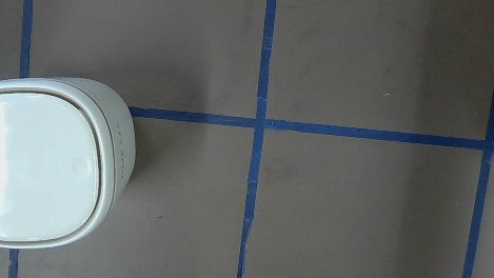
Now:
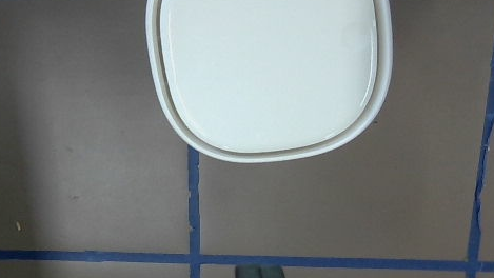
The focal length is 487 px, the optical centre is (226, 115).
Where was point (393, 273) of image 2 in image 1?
out of view
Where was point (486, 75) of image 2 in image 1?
[243, 189]
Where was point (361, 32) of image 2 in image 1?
[86, 165]
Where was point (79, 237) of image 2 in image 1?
out of view
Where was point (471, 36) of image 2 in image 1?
[232, 159]
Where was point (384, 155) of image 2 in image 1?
[167, 244]
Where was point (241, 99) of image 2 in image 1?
[0, 203]
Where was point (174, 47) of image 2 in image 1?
out of view
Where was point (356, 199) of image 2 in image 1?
out of view
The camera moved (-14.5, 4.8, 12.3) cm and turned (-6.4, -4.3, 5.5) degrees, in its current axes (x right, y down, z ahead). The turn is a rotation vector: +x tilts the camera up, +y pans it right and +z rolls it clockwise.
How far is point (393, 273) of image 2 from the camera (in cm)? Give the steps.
In image 1: out of view, so can't triangulate
Depth by eye ≈ 43.3 cm
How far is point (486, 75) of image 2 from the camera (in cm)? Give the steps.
In image 1: (243, 189)
Lens distortion: small
Without the rotation = (243, 189) rotated by (6.4, 4.3, -5.5) degrees = (284, 131)
Shift in x = 284 - 486 = -202 px
Pixels from centre = 284 - 226 = 58 px
Depth = (focal length × move right - pixels from centre × move ahead) / shift = (487 × (-14.5) - 58 × 12.3) / (-202) = (-7061.5 - 713.4) / (-202) = -7774.9 / (-202) = 38.5 cm
